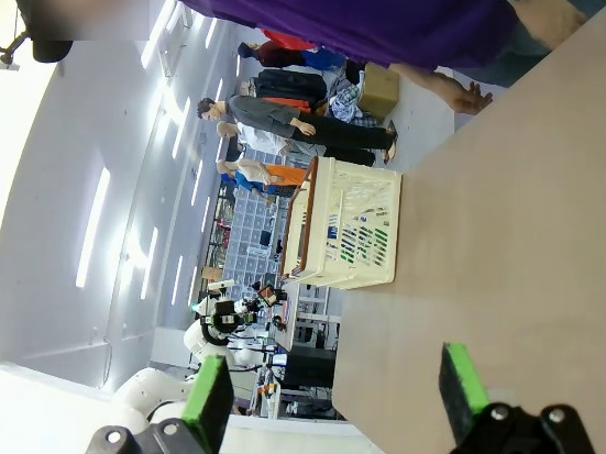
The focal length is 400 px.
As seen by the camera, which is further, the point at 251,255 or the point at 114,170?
the point at 251,255

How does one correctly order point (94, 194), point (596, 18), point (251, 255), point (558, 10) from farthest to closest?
1. point (251, 255)
2. point (94, 194)
3. point (558, 10)
4. point (596, 18)

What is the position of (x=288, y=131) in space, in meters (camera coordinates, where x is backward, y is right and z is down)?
(-3.247, -0.120, -0.801)

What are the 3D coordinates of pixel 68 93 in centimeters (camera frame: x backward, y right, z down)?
(-249.6, -176.0, -100.3)

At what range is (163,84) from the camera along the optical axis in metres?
4.398

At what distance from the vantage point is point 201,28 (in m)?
5.160

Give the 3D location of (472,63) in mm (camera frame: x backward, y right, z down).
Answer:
(-624, 303, -295)

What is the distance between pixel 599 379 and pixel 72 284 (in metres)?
3.695

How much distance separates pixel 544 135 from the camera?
1.351 ft

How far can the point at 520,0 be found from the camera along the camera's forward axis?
403mm

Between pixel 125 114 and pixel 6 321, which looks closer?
pixel 6 321

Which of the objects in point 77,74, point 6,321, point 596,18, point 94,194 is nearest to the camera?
point 596,18

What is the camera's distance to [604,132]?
31.4 centimetres

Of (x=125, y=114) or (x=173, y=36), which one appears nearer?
(x=125, y=114)

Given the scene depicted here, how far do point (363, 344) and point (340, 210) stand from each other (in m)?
0.350

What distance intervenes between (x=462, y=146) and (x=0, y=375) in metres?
2.571

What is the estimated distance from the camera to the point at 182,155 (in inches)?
216.19

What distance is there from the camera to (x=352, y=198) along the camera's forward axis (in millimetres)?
839

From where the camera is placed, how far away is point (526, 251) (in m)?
0.427

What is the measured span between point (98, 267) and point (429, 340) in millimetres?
3772

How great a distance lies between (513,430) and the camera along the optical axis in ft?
0.284

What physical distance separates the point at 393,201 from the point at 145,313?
5.227m

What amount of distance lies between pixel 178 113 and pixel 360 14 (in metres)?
5.099
